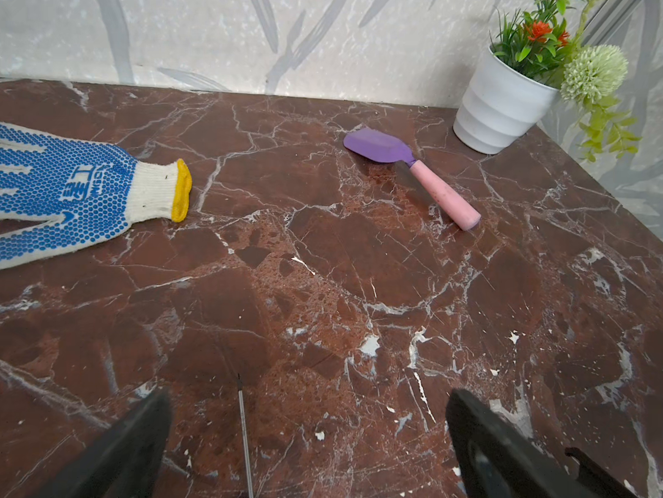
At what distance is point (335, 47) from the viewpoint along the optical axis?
447mm

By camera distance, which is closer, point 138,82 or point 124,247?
point 124,247

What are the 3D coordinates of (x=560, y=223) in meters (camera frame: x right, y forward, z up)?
(0.332, 0.446, 0.035)

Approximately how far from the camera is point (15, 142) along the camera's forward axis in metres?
0.25

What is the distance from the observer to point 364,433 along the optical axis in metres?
0.21

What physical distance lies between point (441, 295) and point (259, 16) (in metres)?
0.41

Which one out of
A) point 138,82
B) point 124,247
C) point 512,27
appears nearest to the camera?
point 124,247

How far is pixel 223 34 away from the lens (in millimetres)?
378

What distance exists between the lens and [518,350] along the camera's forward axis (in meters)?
0.29

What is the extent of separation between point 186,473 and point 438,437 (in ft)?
0.59

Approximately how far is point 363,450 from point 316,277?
0.431 ft

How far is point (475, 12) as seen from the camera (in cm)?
48.9

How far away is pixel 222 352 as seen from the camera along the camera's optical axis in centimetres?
21.0

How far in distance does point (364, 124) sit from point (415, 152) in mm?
88

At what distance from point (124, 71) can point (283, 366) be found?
0.42 m

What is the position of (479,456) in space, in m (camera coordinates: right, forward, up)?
(0.042, 0.085, -0.055)

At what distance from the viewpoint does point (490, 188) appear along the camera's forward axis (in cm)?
44.8

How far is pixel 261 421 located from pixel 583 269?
1.423 ft

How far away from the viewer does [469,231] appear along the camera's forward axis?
37.7cm

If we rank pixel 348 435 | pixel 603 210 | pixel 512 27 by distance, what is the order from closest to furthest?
pixel 348 435 → pixel 512 27 → pixel 603 210

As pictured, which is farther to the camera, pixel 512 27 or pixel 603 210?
pixel 603 210

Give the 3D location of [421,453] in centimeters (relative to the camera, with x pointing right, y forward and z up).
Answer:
(6.5, 21.6, -14.0)

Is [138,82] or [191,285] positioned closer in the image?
[191,285]
